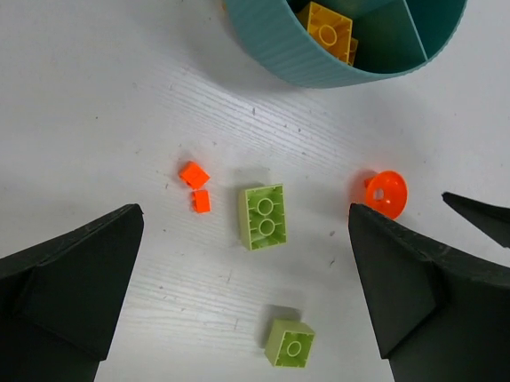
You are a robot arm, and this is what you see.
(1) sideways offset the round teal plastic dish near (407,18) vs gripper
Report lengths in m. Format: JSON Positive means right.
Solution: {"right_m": 0.098}
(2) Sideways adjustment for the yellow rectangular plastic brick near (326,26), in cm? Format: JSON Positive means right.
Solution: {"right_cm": 5.0}
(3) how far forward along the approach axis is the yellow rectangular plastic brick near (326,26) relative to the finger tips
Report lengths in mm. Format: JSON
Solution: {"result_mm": 124}
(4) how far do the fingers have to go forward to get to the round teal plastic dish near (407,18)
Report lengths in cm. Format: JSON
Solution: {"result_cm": 12.3}
